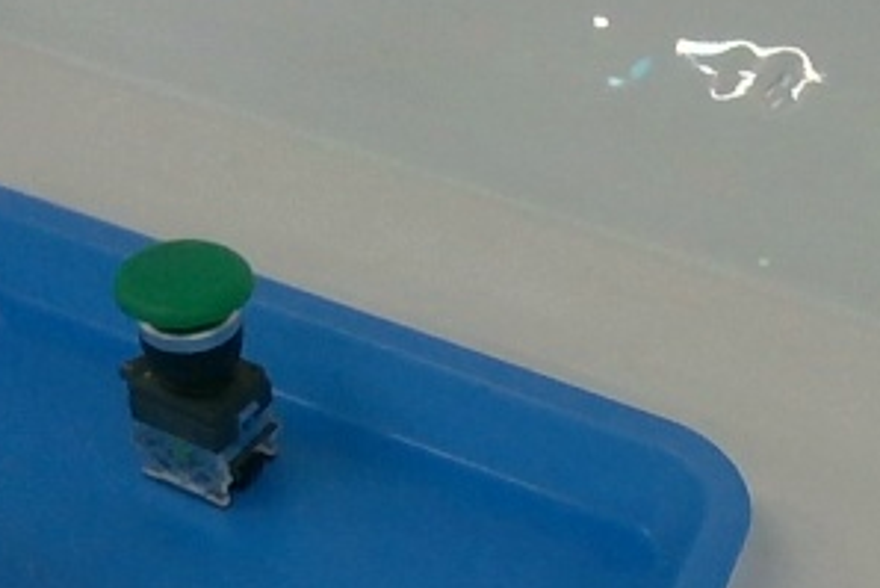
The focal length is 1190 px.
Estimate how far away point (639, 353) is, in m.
0.459
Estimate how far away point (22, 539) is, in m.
0.350
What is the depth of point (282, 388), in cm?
40.5
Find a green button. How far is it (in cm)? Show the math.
Position in the image: (187, 285)
Endpoints: (116, 286), (252, 286)
Size in pixels = 252 - 116 = 136 px
Physical size ≈ 3.6 cm
Distance from the camera = focal length * physical size / size in pixels = 1190 * 3.6 / 136 = 31.5 cm
